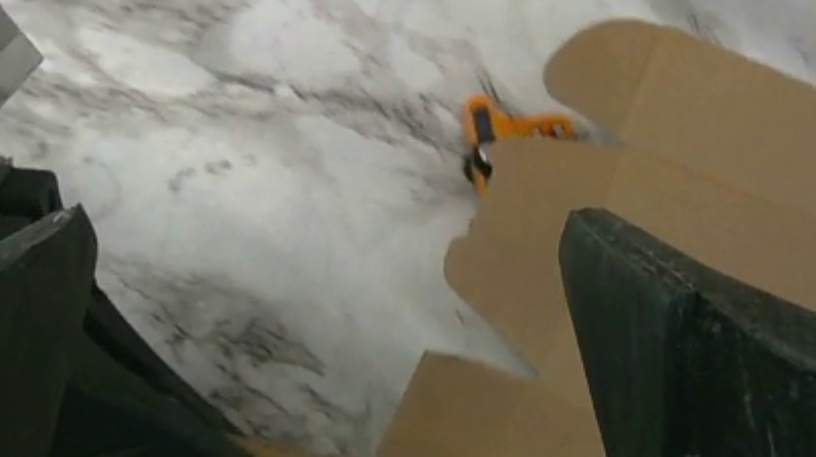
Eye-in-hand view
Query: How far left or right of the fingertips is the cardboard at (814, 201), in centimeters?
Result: Right by 16.6 cm
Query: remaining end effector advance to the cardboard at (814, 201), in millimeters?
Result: Around 72 mm
